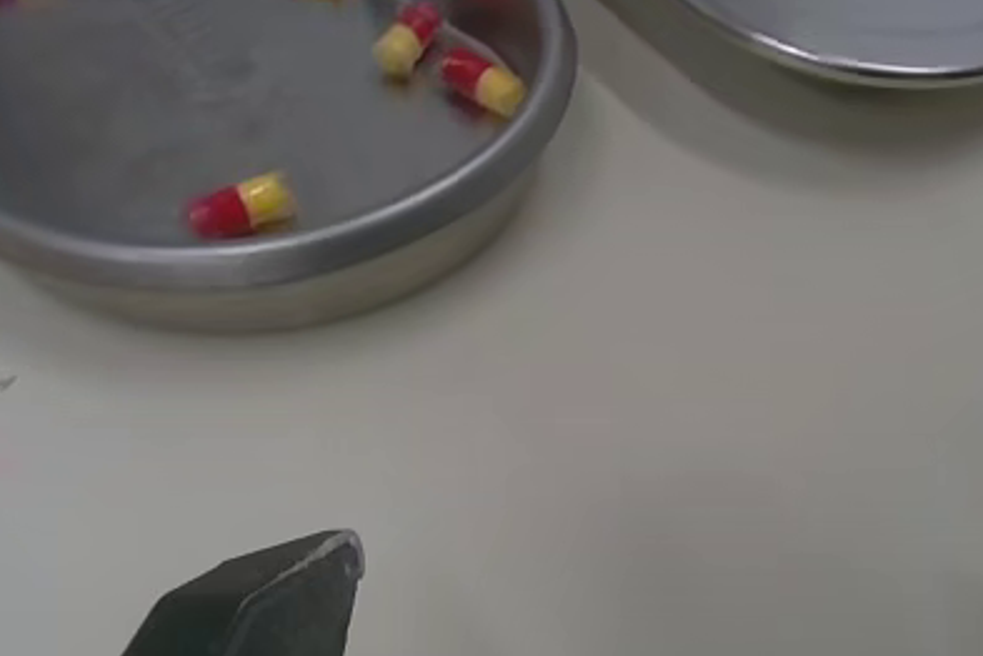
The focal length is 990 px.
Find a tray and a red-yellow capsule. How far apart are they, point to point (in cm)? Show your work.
Tray: at (81, 91), depth: about 18.2 cm
Red-yellow capsule: at (236, 211), depth: about 16.3 cm
Gap across the image: about 4.6 cm
Depth gap = 18.2 - 16.3 = 1.9 cm
Total distance = sqrt(gap across the image^2 + depth gap^2) = sqrt(4.6^2 + 1.9^2) = 5.0 cm
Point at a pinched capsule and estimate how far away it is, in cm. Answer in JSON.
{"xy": [413, 28], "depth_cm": 18.7}
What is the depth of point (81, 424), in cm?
14.7
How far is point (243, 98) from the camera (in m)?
0.181
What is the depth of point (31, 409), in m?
0.147
